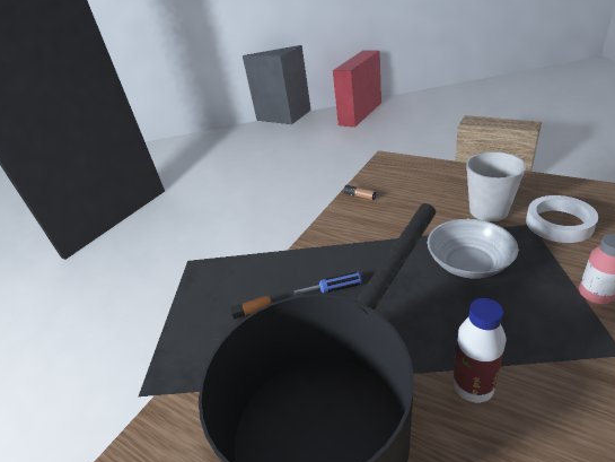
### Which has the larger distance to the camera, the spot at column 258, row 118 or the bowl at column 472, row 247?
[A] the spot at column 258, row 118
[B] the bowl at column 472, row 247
[A]

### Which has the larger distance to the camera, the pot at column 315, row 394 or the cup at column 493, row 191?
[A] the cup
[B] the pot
[A]

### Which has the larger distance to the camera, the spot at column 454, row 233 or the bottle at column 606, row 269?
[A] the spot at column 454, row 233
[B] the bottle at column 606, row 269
[A]

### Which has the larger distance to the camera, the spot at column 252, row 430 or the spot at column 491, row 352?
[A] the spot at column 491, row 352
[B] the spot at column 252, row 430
[B]

